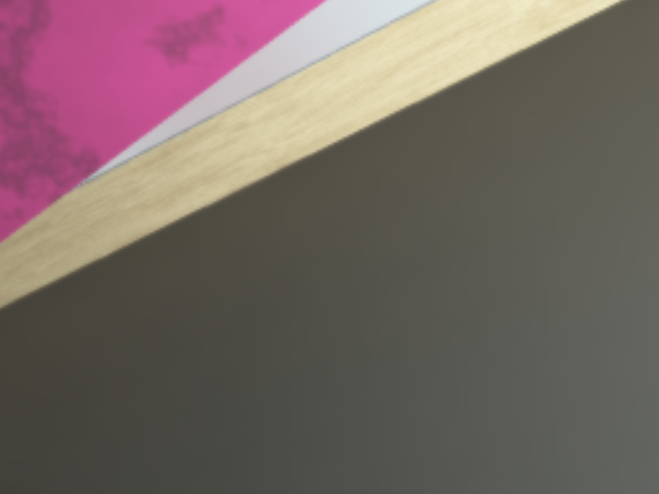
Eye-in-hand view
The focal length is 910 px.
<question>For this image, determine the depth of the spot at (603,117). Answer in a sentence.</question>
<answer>The camera is separated from the spot at (603,117) by 91.3 cm.</answer>
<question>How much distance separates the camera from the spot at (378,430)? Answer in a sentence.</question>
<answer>From the lens, the spot at (378,430) is about 71.8 cm away.</answer>
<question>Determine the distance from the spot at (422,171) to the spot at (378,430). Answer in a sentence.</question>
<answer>A straight line from the spot at (422,171) to the spot at (378,430) would be 37.7 cm long.</answer>
